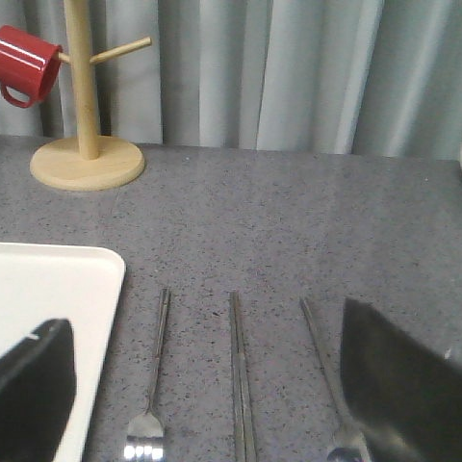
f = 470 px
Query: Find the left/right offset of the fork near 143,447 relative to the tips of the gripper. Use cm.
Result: 4 cm to the left
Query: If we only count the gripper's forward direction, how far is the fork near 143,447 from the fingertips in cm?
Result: about 15 cm
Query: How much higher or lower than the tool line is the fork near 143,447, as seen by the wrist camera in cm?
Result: 18 cm down
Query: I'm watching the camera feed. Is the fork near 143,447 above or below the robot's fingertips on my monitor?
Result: below
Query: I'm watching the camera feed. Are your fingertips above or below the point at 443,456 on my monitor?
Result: above
